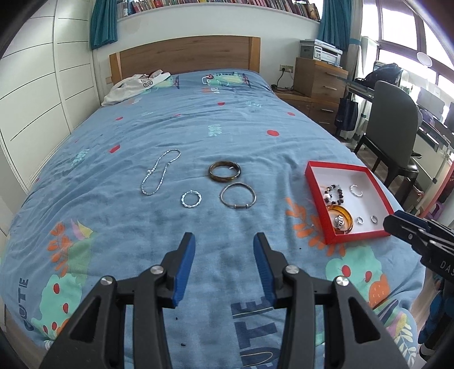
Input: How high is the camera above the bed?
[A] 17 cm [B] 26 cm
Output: B
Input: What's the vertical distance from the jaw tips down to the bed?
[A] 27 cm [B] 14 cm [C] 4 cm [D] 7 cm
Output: B
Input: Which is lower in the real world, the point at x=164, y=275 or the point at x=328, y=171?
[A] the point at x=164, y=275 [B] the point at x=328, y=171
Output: B
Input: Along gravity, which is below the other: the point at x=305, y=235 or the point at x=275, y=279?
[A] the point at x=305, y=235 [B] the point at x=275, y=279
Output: A
